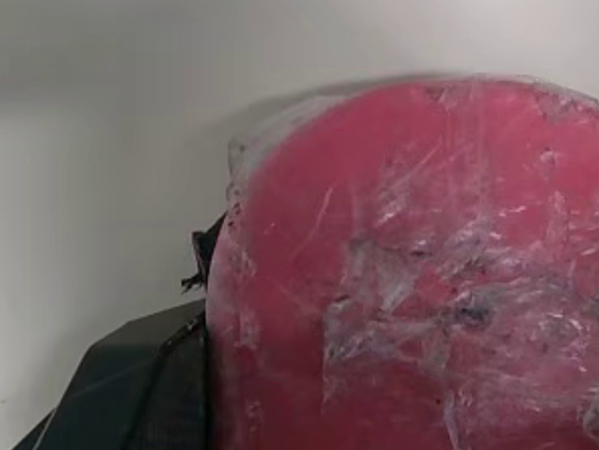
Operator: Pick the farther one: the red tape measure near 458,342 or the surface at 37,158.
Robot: the surface at 37,158
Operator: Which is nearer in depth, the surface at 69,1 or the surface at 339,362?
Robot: the surface at 339,362
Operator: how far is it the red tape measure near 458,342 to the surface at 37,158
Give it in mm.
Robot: ~58 mm
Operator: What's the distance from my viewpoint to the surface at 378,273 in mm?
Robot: ~83 mm
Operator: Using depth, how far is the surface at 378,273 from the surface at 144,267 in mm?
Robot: ~31 mm
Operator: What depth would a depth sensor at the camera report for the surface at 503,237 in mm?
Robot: ~84 mm
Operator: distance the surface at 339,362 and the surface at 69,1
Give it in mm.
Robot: ~62 mm
